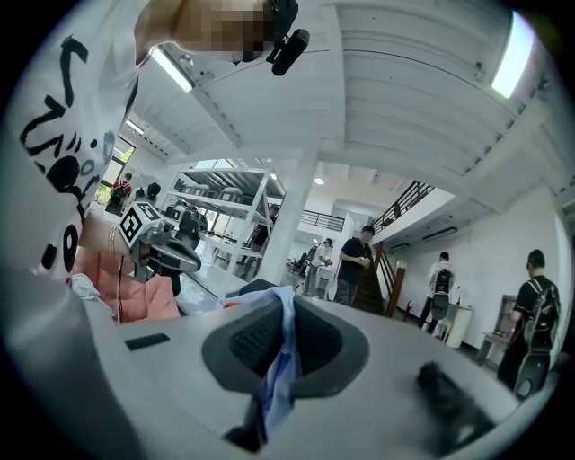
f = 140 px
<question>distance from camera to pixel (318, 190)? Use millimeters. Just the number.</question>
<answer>7972</answer>
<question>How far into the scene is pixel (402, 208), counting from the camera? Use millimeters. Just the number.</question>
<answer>4214</answer>
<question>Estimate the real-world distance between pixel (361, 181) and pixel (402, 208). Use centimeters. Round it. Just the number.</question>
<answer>378</answer>
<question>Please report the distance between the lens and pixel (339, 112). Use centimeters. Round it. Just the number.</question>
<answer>118</answer>
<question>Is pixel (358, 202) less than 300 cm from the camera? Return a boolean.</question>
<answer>false</answer>
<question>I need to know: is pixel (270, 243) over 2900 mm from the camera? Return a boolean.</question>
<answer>false</answer>
